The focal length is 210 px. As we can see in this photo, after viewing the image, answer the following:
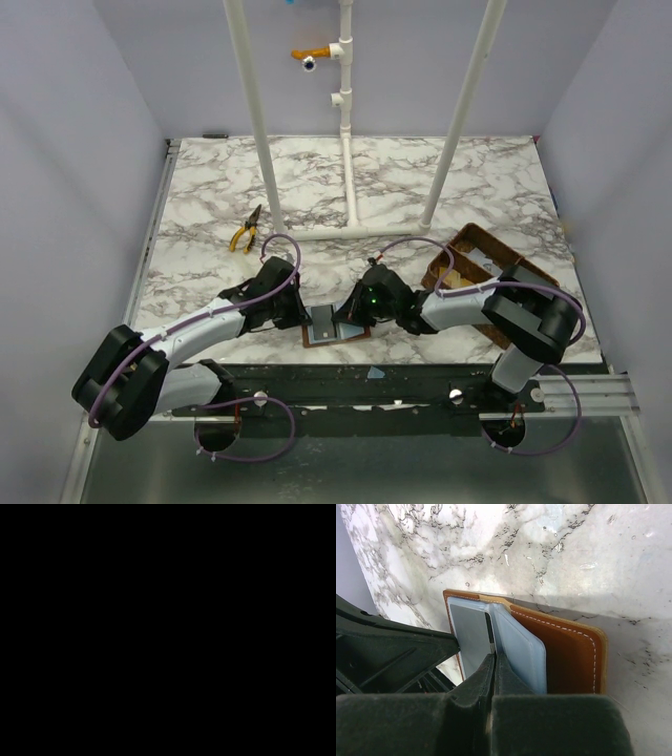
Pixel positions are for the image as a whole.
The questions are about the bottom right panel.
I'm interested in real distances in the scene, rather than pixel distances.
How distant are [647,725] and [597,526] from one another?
3.57 inches

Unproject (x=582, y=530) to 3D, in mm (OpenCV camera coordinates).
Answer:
(32, -41, 83)

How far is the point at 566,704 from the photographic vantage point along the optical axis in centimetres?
3.2

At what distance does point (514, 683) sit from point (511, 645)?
0.04m

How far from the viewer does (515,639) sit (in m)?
0.11

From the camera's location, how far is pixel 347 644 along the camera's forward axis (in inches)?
5.99

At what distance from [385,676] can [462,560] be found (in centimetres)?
11.3

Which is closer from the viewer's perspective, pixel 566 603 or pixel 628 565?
pixel 628 565

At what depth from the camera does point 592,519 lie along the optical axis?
7.9 cm

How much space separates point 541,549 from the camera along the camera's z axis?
101mm

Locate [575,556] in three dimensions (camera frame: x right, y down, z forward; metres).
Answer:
(0.031, -0.033, 0.089)

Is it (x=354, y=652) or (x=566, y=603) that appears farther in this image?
(x=354, y=652)

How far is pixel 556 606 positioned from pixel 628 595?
3.5 centimetres

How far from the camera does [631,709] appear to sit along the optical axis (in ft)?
0.32

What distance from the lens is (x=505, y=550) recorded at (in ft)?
0.39

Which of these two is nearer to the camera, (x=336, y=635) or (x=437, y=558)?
(x=336, y=635)

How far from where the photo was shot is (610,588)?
0.275ft

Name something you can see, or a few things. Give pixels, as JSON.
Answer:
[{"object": "pale clear pocket", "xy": [519, 648]}]
